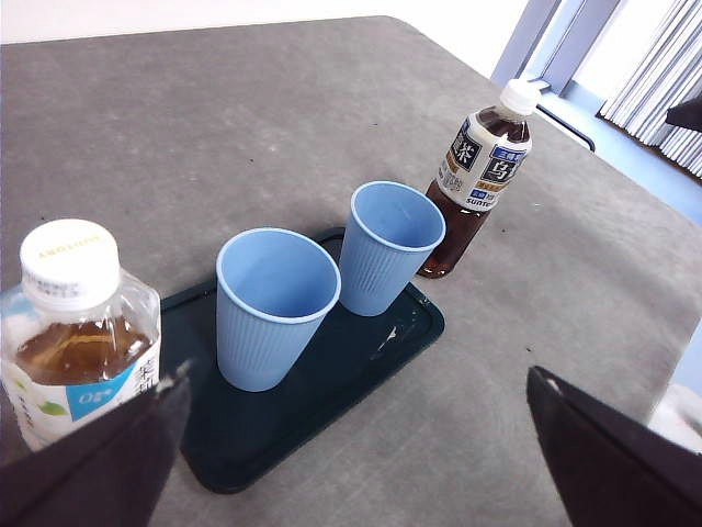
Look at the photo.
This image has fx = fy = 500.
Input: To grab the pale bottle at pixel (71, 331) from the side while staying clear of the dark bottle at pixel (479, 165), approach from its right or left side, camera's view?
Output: left
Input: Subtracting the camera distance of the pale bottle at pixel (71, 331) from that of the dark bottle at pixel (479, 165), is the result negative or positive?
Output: positive
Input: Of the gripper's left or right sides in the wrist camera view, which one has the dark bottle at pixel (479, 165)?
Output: right
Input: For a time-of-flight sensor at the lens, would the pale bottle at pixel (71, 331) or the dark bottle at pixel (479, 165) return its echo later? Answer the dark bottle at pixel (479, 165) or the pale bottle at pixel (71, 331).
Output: the dark bottle
